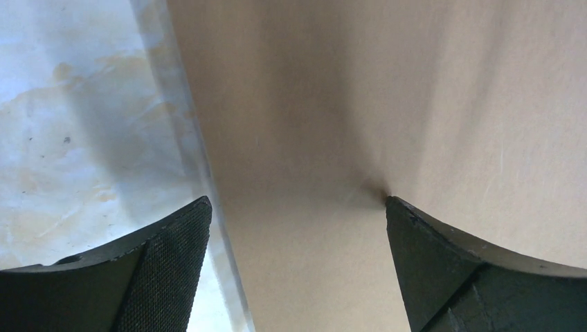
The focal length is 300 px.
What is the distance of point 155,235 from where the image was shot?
9.3cm

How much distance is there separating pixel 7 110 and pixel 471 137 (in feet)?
0.69

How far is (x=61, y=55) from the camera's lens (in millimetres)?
102

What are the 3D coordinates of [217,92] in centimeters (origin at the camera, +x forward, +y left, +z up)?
(13.2, 3.6, 3.2)

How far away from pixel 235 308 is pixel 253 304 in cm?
2.0

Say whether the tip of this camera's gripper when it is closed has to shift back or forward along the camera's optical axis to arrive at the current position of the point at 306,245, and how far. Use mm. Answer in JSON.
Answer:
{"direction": "forward", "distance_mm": 28}

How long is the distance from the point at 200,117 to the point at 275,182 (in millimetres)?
49

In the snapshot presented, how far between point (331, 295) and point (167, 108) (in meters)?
0.15

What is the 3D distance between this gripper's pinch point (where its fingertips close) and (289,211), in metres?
0.02

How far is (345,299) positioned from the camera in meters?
0.20

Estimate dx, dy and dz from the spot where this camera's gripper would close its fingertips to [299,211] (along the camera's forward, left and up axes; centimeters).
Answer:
(1.8, -0.1, -0.6)

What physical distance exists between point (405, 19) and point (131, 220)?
159 millimetres

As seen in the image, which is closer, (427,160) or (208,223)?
(208,223)

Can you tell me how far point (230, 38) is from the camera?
123 millimetres

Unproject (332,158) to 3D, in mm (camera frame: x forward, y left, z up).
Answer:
(156, -18, 4)

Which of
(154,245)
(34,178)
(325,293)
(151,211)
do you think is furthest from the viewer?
(325,293)

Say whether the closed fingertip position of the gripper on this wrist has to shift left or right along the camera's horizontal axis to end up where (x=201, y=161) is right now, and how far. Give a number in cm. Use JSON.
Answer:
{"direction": "left", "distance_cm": 4.8}

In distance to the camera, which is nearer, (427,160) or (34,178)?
(34,178)

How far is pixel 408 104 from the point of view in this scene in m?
0.15

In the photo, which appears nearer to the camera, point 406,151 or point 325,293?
point 406,151

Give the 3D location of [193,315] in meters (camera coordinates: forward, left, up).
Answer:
(0.186, 0.066, -0.093)

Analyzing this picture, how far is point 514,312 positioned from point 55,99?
15.0 cm

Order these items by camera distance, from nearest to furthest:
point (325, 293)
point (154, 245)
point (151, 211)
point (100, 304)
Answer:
point (100, 304) → point (154, 245) → point (151, 211) → point (325, 293)

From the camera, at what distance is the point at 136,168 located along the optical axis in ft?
0.43

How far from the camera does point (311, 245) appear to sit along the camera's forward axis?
0.18 m

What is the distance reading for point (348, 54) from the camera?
0.453ft

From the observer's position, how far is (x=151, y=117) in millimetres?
127
